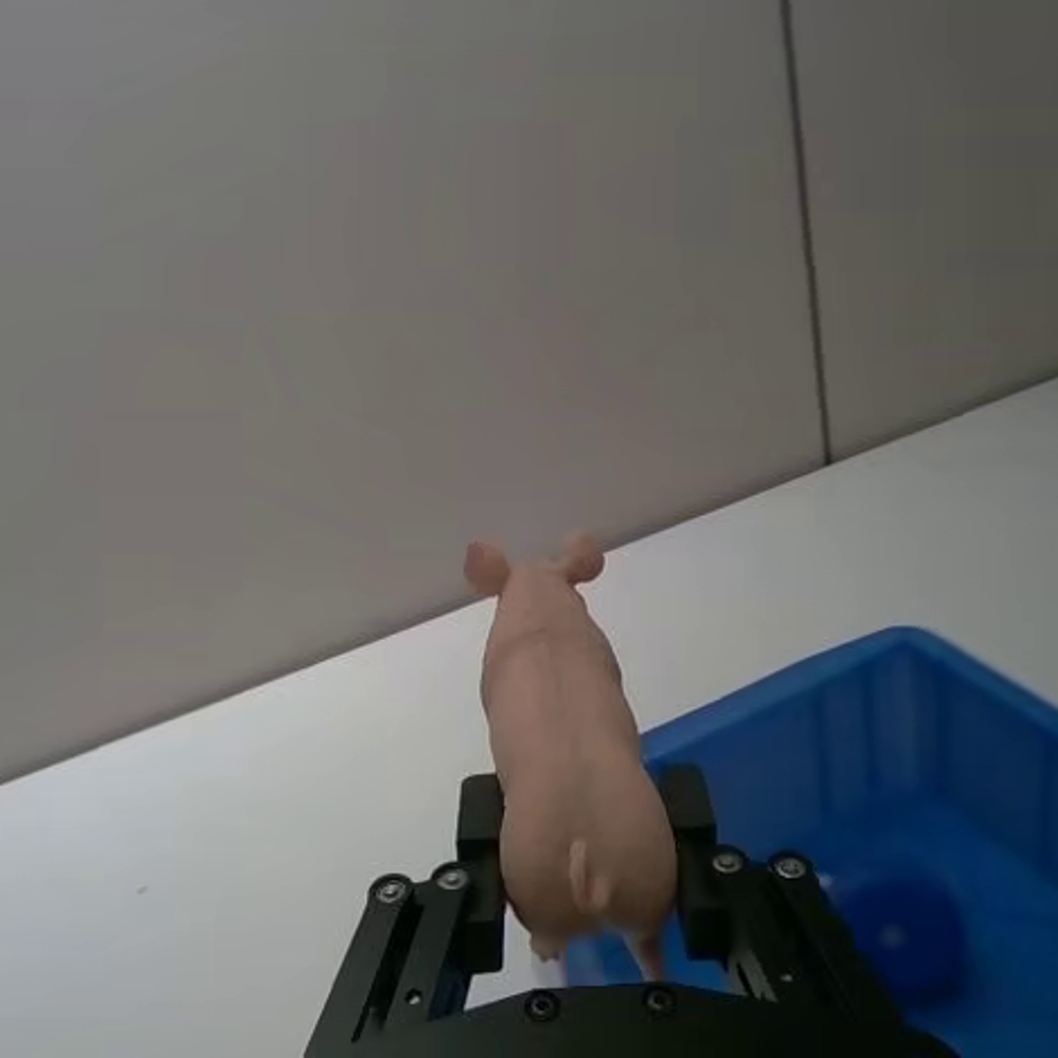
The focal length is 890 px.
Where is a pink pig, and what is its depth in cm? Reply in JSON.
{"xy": [588, 849], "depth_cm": 14.9}
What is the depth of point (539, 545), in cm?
57.9
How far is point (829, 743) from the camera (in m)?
0.330
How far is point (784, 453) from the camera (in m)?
0.632
